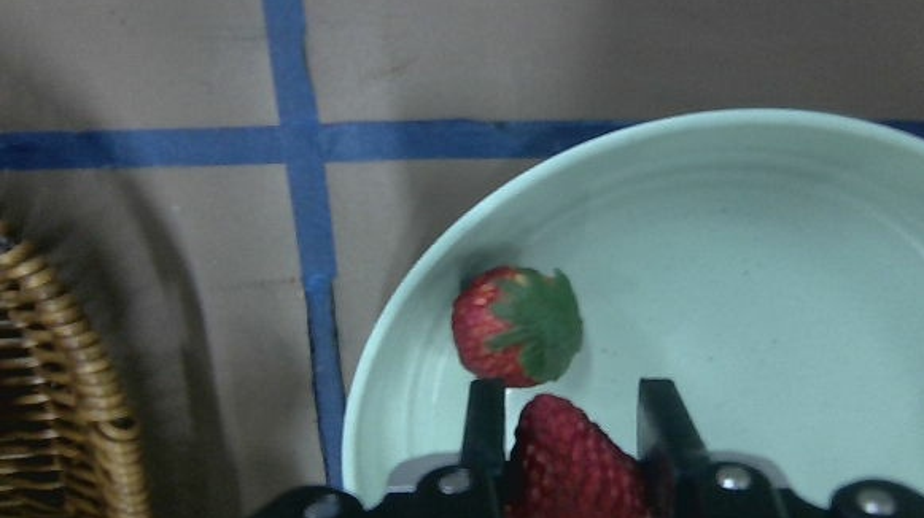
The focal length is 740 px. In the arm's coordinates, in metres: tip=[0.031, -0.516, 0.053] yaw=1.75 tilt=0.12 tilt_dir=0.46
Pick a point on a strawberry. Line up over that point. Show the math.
Strawberry: at (517, 324)
Going straight down, the gripper lands at: (575, 422)
Error right in the picture ≈ -0.011 m
Error up in the picture ≈ 0.015 m
Picture right, in the arm's axes = (cos(yaw), sin(yaw)) = (cos(1.75), sin(1.75)) = (-0.178, 0.984)
Picture up, in the arm's axes = (-sin(yaw), cos(yaw)) = (-0.984, -0.178)
Move = error right · picture right + error up · picture up = -0.011 · (-0.178, 0.984) + 0.015 · (-0.984, -0.178) = (-0.013, -0.013) m
New position = tip + move = (0.031, -0.516) + (-0.013, -0.013) = (0.018, -0.529) m
Length of the move = √((-0.013)² + (-0.013)²) = 0.018 m
Lined up before moving (within 0.02 m)? 0.018 < 0.02, so yes
